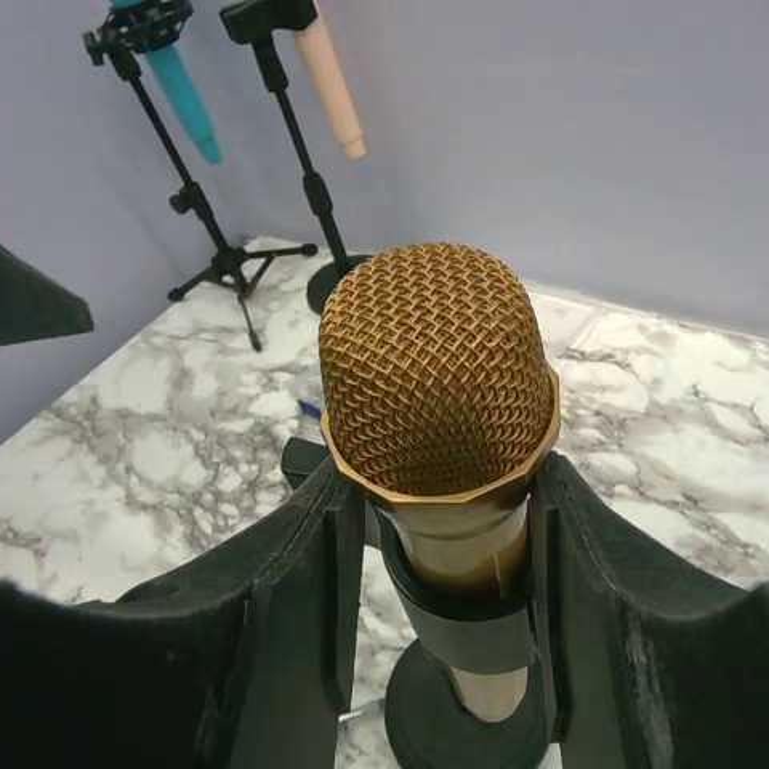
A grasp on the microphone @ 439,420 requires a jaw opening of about 4.6 centimetres.
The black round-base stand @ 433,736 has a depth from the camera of 38.8 centimetres.
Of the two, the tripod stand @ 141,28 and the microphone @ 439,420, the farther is the tripod stand.
